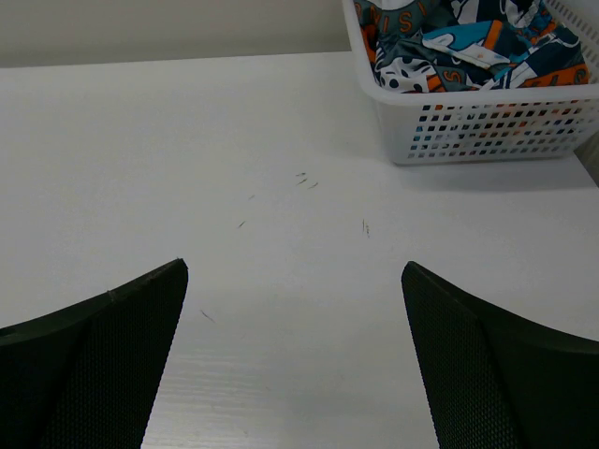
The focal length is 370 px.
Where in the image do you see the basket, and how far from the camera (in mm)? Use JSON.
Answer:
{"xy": [468, 130], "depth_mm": 340}

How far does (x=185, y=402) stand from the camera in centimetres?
24.9

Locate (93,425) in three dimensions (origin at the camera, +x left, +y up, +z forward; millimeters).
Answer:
(51, -48, 86)

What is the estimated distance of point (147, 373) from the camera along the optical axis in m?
0.114

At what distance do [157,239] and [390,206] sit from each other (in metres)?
0.223

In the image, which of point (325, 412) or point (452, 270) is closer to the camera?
point (325, 412)

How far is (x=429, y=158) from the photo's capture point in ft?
1.241

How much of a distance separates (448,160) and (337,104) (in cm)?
16.6

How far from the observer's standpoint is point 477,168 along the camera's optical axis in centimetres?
38.0

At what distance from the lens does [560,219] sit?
0.333 meters

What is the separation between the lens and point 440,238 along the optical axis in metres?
0.327

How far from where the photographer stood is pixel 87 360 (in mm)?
84

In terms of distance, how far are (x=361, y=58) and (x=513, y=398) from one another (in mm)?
323

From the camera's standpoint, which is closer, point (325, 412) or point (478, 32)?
point (325, 412)

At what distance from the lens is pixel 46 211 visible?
37.6 centimetres

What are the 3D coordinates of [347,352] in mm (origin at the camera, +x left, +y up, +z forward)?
(-29, -95, 266)

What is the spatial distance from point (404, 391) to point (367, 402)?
1.05 inches

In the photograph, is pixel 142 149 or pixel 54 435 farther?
pixel 142 149

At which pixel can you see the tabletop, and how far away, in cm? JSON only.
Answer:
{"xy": [304, 178], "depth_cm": 38.6}
